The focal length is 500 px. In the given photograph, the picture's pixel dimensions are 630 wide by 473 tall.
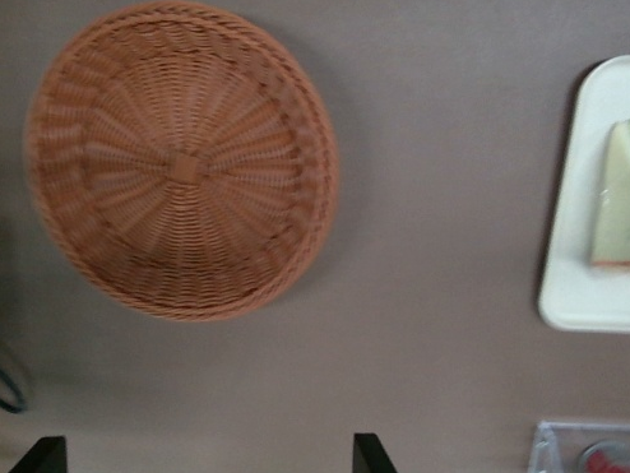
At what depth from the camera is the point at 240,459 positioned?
60.7 centimetres

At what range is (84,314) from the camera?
0.554 m

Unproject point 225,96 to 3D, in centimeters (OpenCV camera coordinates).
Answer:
(-8.5, -13.2, 46.3)

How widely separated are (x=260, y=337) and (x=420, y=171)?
0.249m

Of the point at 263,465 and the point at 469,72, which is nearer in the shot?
the point at 469,72

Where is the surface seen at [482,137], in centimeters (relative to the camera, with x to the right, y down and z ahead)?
(15.8, -9.4, 48.3)

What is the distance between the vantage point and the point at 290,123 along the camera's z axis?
464 mm

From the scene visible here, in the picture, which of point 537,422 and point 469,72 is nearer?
point 469,72

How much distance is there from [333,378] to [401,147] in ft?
0.881

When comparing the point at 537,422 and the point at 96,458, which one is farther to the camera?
the point at 96,458

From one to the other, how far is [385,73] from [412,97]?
3.4 centimetres

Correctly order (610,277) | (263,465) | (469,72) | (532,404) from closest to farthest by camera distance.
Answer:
1. (469,72)
2. (610,277)
3. (532,404)
4. (263,465)

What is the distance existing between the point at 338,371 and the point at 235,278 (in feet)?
0.551

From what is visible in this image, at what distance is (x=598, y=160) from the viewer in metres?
0.485

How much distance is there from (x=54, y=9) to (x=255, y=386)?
1.469 feet

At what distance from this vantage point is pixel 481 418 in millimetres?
576

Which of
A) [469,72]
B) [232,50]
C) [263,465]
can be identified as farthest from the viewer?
[263,465]

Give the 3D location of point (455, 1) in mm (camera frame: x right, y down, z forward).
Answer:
(124, -207, 449)

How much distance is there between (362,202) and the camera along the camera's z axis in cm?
50.4

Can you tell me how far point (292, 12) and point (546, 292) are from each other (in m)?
0.374

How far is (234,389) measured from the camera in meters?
0.577

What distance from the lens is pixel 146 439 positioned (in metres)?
0.604

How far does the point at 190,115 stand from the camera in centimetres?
47.0
